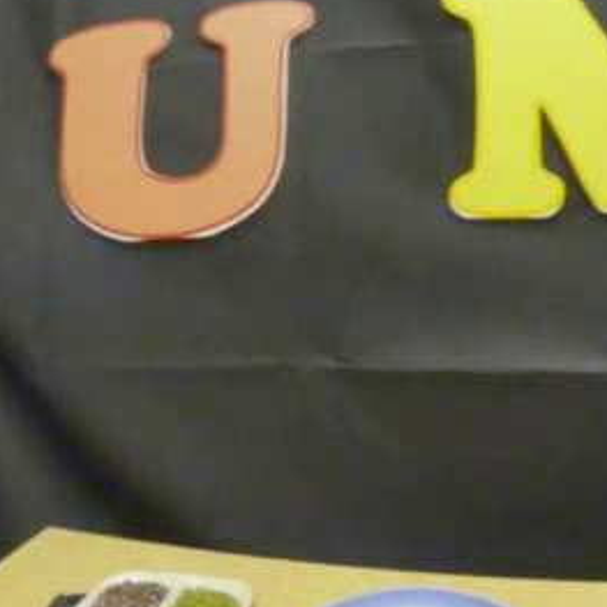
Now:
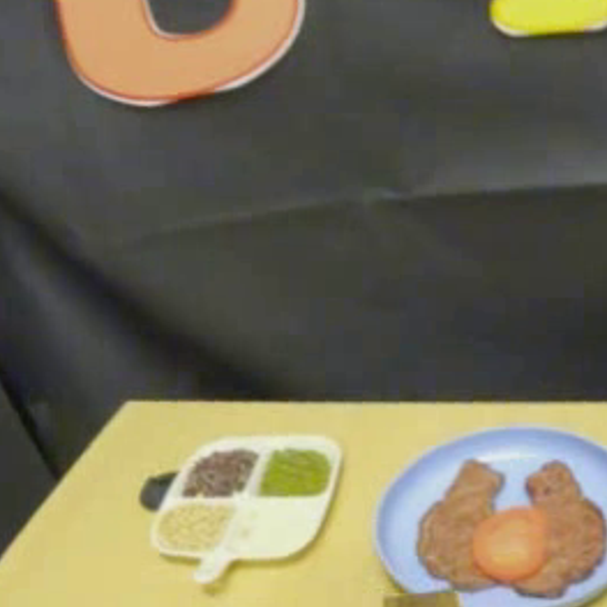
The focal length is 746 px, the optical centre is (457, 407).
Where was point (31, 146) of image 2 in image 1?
[7, 259]
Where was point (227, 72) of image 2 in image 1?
[201, 220]
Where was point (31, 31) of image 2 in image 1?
[32, 144]
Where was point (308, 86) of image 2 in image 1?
[271, 245]
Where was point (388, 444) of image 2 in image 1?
[299, 594]
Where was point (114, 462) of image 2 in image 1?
[23, 578]
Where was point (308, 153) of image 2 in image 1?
[260, 309]
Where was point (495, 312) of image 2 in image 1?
[414, 484]
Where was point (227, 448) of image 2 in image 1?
[139, 580]
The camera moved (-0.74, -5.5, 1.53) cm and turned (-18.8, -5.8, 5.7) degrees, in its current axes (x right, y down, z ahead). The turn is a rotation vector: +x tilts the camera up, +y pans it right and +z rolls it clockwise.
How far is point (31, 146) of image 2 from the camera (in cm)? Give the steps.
In image 1: (7, 259)
Lens distortion: too large to triangulate
Depth by eye ≈ 70.6 cm
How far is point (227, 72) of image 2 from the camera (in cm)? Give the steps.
In image 1: (201, 220)
Lens distortion: too large to triangulate
Depth by eye ≈ 65.5 cm
